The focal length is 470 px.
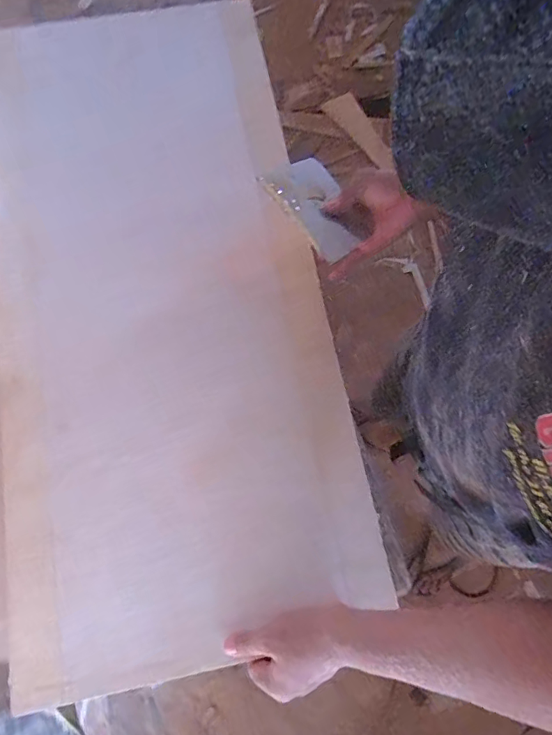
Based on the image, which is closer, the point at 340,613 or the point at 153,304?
the point at 340,613

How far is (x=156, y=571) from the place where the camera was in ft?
1.782

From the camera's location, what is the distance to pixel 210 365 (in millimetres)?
628

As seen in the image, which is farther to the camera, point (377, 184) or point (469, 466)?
point (377, 184)

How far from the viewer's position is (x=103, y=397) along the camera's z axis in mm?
598

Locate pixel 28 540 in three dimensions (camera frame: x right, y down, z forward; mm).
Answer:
(-287, 201, 546)

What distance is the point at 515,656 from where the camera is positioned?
0.376 meters

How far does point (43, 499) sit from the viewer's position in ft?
1.841

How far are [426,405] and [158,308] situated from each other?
385 millimetres

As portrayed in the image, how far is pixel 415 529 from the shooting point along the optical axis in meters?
1.308

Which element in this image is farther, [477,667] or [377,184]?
[377,184]

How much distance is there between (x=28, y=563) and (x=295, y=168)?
1.852 feet

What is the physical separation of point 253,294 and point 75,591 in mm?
424

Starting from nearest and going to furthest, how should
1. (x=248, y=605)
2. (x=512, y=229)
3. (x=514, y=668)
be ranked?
(x=512, y=229)
(x=514, y=668)
(x=248, y=605)

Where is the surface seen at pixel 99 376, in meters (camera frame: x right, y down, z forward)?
(-0.226, 0.011, 0.604)

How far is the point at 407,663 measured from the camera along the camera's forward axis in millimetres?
417

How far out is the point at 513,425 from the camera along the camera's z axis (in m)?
0.287

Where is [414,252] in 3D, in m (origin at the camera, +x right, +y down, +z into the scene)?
(0.184, -0.152, 0.625)

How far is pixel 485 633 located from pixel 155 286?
0.542m

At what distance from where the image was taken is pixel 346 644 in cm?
44.9

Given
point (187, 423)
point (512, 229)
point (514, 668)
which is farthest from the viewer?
point (187, 423)

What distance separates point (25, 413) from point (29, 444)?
39mm

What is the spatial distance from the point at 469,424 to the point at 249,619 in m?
0.344
